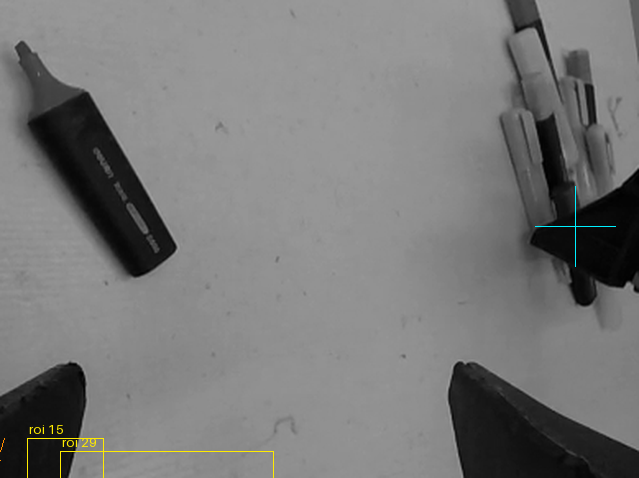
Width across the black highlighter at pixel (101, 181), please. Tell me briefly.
Roughly 2.5 cm.
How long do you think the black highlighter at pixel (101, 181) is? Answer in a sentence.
My estimate is 9.8 cm.
